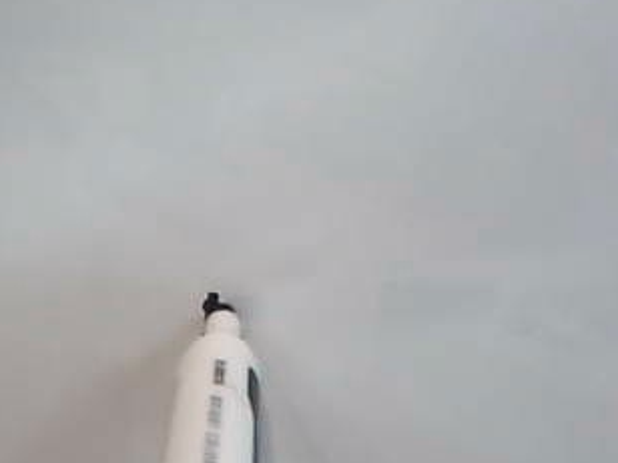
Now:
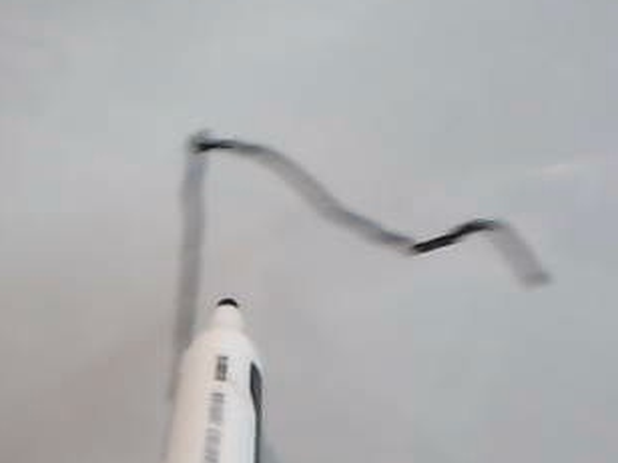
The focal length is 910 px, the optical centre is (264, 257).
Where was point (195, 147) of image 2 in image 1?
[205, 307]
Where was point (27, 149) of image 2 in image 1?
[15, 285]
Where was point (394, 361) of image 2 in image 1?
out of view
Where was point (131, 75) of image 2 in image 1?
[133, 218]
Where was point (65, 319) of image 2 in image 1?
out of view
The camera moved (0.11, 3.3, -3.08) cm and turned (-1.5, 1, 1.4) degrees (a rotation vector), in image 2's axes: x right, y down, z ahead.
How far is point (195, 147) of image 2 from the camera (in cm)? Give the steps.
Same point in image 1: (205, 307)
Lens distortion: small
Without the rotation = (205, 307) rotated by (1.5, -1, -1.4) degrees = (190, 285)
Parallax in y = 285 - 147 = 138 px
Pixels from centre = 285 - 257 = 28 px
Depth = (focal length * move down - pixels from centre * move ahead) / parallax = (910 * 3.3 - 28 * (-3.08)) / 138 = (3003 - (-86.24)) / 138 = 3089.24 / 138 = 22.4 cm
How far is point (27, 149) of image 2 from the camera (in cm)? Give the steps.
Same point in image 1: (15, 285)
Lens distortion: small
Without the rotation = (15, 285) rotated by (1.5, -1, -1.4) degrees = (-2, 268)
Parallax in y = 268 - 149 = 119 px
Pixels from centre = 268 - 257 = 11 px
Depth = (focal length * move down - pixels from centre * move ahead) / parallax = (910 * 3.3 - 11 * (-3.08)) / 119 = (3003 - (-33.88)) / 119 = 3036.88 / 119 = 25.5 cm
